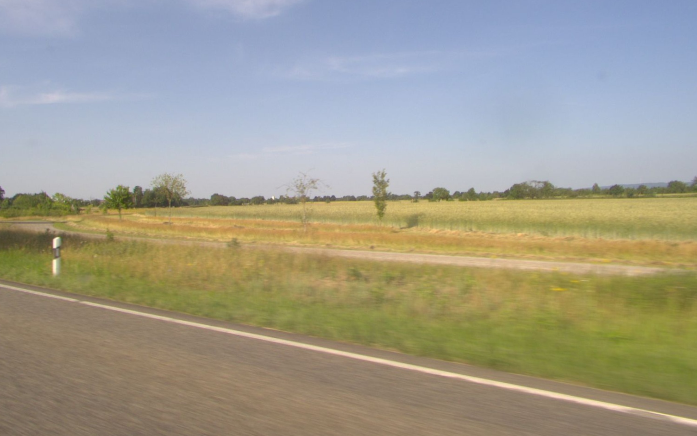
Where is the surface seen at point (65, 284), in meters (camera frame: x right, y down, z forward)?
(-5.86, 1.33, 8.99)

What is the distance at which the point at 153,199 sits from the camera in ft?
224

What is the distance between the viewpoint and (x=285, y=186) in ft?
89.7

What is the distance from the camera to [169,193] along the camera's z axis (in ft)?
121

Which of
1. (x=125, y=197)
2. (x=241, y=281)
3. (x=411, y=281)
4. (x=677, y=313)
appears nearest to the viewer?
(x=677, y=313)

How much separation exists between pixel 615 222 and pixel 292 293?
2557 centimetres

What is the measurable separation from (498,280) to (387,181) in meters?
27.0

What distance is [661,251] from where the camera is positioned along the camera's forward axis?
698 inches

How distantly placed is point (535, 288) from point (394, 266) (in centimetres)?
435

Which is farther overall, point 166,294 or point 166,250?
point 166,250

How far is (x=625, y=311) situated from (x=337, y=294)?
5.10m

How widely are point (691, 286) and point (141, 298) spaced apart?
8.87 meters

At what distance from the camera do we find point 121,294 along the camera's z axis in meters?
8.09

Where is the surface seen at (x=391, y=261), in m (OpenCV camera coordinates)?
(1.43, 1.43, 15.79)

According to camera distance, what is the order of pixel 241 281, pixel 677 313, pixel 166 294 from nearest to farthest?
pixel 677 313
pixel 166 294
pixel 241 281

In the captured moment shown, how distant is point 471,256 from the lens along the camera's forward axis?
17633mm

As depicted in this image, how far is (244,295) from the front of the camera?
29.6 ft

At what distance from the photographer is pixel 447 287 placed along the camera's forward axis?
9.57 m

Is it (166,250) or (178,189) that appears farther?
(178,189)

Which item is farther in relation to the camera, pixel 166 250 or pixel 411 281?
pixel 166 250

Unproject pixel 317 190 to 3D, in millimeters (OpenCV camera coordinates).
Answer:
(-1932, -1596, 27446)

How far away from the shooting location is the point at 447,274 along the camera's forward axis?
476 inches

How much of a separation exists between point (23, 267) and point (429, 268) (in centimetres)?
1070
